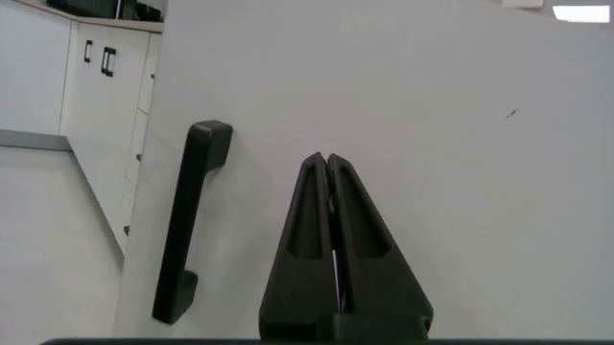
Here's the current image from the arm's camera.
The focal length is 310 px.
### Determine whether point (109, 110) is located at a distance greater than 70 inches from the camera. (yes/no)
No.

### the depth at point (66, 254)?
Roughly 39.6 inches.

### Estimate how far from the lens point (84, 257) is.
Roughly 40.2 inches.

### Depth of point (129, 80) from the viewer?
Roughly 39.4 inches.

